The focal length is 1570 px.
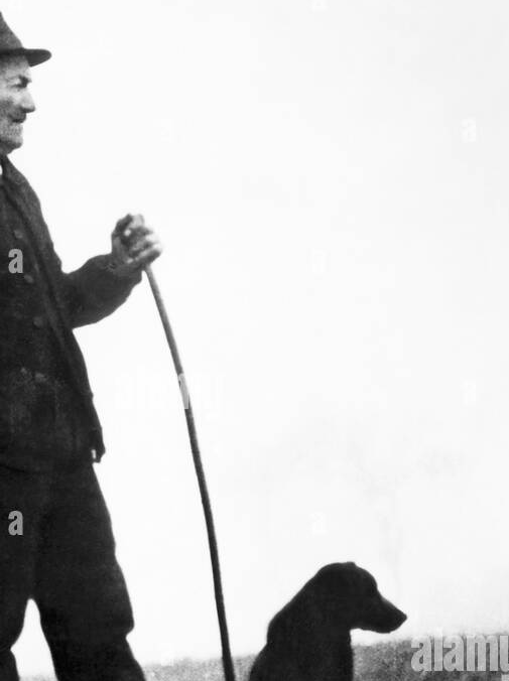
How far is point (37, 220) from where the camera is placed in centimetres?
493

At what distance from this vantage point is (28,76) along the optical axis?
505 centimetres

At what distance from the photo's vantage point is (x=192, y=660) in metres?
4.80

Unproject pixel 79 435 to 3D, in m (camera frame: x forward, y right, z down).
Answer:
(4.84, -0.54, 0.29)

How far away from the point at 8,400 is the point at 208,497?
0.70 metres

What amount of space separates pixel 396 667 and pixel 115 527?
0.99 metres

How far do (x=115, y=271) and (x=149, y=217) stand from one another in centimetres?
23

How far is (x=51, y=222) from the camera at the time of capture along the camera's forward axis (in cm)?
498

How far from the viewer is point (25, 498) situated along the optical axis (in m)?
4.70

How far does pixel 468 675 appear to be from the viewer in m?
4.97

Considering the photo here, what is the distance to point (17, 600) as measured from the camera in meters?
4.66

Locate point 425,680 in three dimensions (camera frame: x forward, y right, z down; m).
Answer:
(4.92, 0.54, 1.07)

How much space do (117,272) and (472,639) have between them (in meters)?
1.61

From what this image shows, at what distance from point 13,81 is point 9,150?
224mm

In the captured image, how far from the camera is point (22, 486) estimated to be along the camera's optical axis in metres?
4.70

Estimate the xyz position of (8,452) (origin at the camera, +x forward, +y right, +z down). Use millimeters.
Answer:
(4685, -737, 336)

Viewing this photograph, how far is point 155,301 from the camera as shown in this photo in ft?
16.3

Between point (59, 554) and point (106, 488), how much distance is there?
0.86 ft
